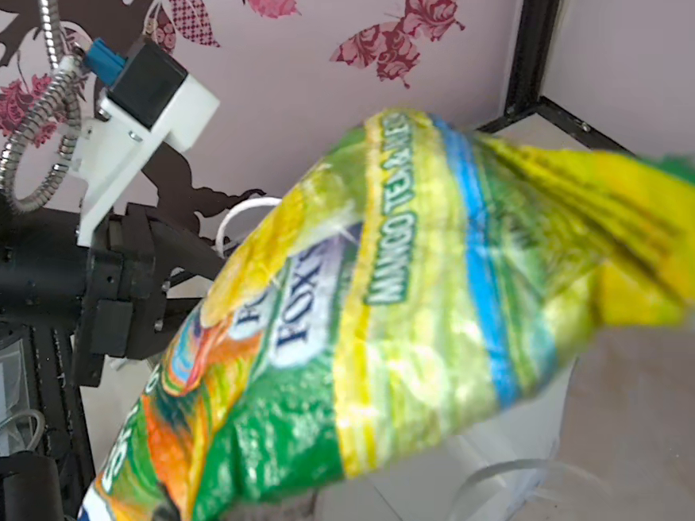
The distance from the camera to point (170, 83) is 0.222 metres.
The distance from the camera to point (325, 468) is 0.073 metres.
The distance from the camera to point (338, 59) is 0.682 metres.
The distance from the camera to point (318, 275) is 0.085 metres.
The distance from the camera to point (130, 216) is 0.253 metres.
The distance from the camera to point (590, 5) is 0.753 metres.
